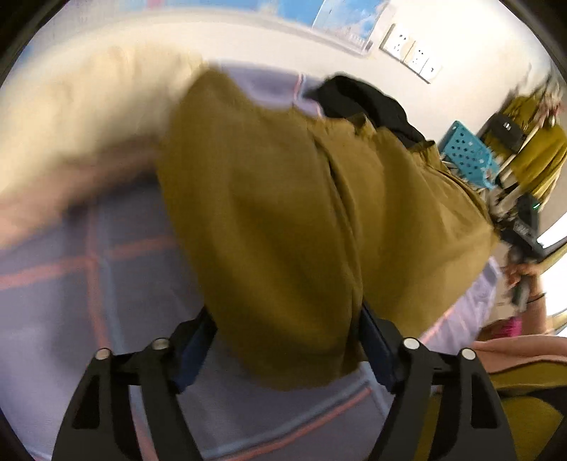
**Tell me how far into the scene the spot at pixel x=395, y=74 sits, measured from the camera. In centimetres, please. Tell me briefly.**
In camera coordinates, the spot at pixel x=395, y=74 has a depth of 43.8 centimetres.

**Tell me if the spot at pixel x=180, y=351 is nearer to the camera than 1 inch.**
no

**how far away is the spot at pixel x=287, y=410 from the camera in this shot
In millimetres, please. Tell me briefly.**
The spot at pixel x=287, y=410 appears at a camera distance of 115 millimetres.

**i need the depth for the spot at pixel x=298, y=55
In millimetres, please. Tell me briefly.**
The spot at pixel x=298, y=55 lies at roughly 340 millimetres from the camera.

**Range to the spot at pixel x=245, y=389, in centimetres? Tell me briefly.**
From the lens, the spot at pixel x=245, y=389 is about 12.2 centimetres away.

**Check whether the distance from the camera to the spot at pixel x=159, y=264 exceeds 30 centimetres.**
no

